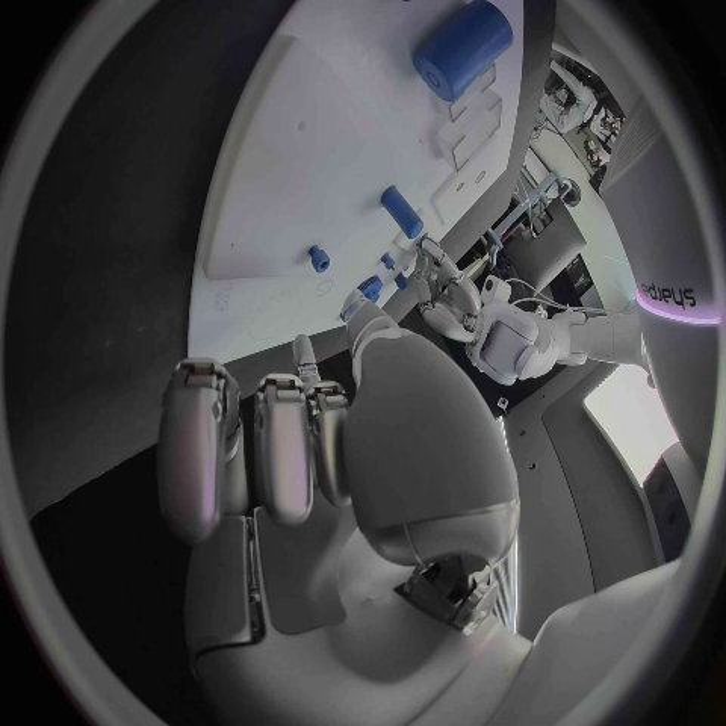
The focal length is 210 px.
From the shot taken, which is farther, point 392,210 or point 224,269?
point 392,210

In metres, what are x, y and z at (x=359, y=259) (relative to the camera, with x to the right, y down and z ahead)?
(0.002, -0.095, 0.223)

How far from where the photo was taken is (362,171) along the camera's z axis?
0.11 m

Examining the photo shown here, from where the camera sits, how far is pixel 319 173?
9.4 centimetres

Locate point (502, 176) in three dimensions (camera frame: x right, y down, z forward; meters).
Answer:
(0.299, -0.309, 0.288)

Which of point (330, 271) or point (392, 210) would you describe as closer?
point (392, 210)

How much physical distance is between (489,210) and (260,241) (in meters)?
0.57

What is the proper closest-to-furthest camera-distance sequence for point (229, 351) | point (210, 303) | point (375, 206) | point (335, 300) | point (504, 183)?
point (210, 303), point (375, 206), point (229, 351), point (335, 300), point (504, 183)

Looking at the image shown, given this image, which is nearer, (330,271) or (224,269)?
(224,269)

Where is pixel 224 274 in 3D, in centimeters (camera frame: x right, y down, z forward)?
(-7.9, -4.2, 10.2)

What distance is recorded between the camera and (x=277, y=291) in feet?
0.56

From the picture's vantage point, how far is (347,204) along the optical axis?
129mm

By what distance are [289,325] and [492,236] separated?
1.47 metres

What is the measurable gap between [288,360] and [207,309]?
0.20 metres

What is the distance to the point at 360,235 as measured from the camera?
17.8cm

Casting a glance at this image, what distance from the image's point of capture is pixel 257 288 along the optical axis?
0.493ft

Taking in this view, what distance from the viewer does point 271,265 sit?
0.413 feet

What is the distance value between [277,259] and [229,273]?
0.03 metres

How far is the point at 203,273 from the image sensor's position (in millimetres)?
103

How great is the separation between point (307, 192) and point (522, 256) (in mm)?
1785

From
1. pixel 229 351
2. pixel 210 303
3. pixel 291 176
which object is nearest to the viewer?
pixel 291 176

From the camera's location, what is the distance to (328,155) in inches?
3.47

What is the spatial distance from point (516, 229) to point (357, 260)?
177.1cm
